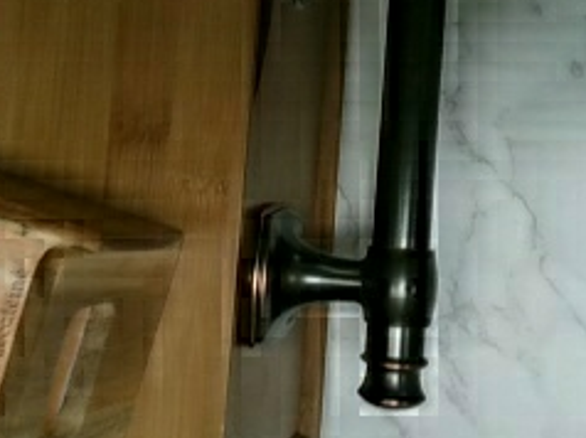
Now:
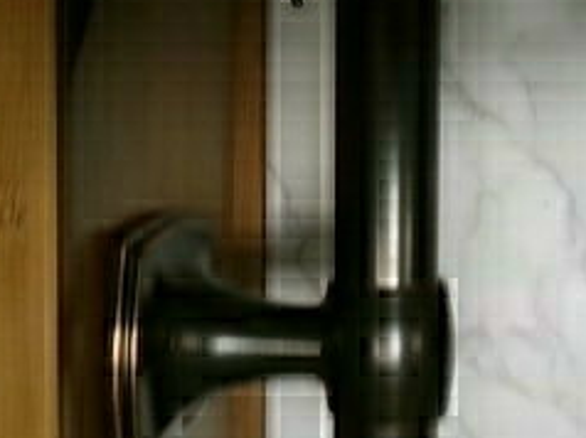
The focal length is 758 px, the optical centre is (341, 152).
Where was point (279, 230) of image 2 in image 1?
[342, 227]
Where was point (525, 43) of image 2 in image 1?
[509, 116]
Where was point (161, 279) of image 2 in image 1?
[279, 239]
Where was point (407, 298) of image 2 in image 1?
[411, 254]
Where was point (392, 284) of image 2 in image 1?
[403, 246]
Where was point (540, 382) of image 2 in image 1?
[508, 342]
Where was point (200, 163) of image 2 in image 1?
[297, 178]
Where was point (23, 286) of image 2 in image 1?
[225, 223]
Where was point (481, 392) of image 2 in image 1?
[468, 346]
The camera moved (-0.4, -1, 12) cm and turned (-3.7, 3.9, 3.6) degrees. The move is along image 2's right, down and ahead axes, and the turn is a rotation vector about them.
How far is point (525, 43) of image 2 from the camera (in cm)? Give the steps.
Match in image 1: (509, 116)
Lens distortion: small
Without the rotation = (509, 116) rotated by (3.7, -3.9, -3.6) degrees = (452, 59)
Parallax in x = 452 - 525 = -73 px
Pixels from centre = 452 - 341 = 111 px
Depth = (focal length * move right - pixels from centre * move ahead) / parallax = (758 * (-0.4) - 111 * 12) / (-73) = (-303.2 - 1332) / (-73) = -1635.2 / (-73) = 22.4 cm
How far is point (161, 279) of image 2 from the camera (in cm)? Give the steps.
Match in image 1: (279, 239)
Lens distortion: small
Without the rotation = (279, 239) rotated by (3.7, -3.9, -3.6) degrees = (231, 196)
Parallax in y = 196 - 279 = -83 px
Pixels from centre = 196 - 152 = 44 px
Depth = (focal length * move down - pixels from centre * move ahead) / parallax = (758 * (-1) - 44 * 12) / (-83) = (-758 - 528) / (-83) = -1286 / (-83) = 15.5 cm
